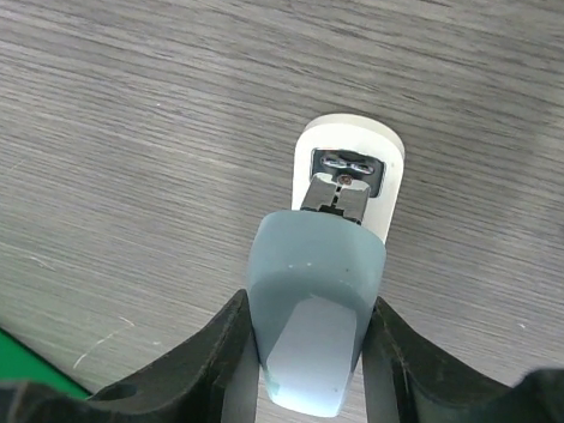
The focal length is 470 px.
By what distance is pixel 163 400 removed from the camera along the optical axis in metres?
0.064

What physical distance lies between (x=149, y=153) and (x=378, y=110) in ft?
0.258

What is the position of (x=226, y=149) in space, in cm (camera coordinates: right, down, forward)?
(-1.7, -1.9, 14.8)

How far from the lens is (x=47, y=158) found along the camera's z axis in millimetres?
179

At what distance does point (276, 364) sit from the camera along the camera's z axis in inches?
4.81

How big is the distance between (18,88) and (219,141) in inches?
2.74

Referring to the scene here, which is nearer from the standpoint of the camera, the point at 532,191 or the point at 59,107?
the point at 532,191

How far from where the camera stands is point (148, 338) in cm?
24.7

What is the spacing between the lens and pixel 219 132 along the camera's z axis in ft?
0.477

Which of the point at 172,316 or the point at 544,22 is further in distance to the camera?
the point at 172,316

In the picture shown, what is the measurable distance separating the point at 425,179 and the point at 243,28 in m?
0.063

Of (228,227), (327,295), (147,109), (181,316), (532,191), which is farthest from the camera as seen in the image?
(181,316)

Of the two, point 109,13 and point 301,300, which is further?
point 109,13

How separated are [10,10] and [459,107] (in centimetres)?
12.7

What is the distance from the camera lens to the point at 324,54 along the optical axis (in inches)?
4.66

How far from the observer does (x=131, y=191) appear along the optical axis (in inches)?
6.92

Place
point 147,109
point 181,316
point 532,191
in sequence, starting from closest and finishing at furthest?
1. point 532,191
2. point 147,109
3. point 181,316

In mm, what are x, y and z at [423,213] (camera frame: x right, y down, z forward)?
(42, 1, 139)

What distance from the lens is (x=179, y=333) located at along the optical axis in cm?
23.3

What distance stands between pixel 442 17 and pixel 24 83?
0.129 metres

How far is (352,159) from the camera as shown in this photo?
0.129 metres

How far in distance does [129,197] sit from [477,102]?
0.407ft

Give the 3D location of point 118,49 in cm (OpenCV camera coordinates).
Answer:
(-4.5, -4.5, 13.9)
